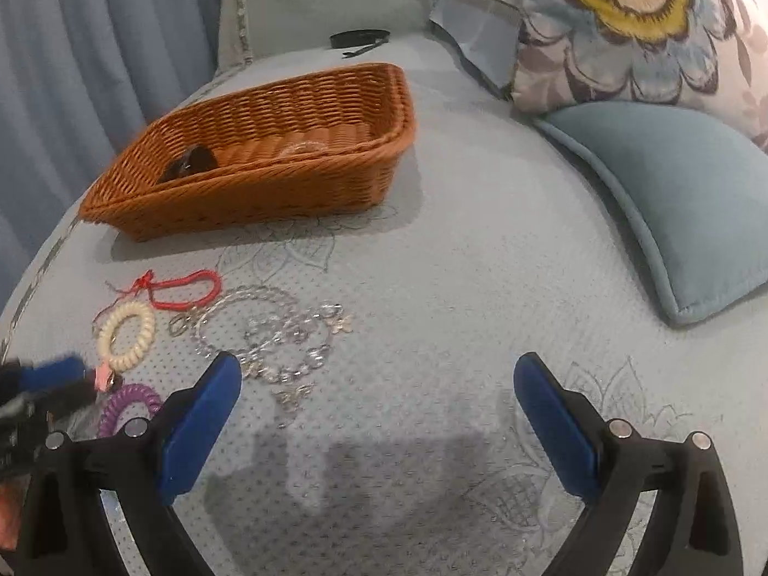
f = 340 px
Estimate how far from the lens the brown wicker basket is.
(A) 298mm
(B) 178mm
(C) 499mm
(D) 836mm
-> A
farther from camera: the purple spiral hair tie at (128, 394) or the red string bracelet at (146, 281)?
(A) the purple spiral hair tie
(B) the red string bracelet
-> B
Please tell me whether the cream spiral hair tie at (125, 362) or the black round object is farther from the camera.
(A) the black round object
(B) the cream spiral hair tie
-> A
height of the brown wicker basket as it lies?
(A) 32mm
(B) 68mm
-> B
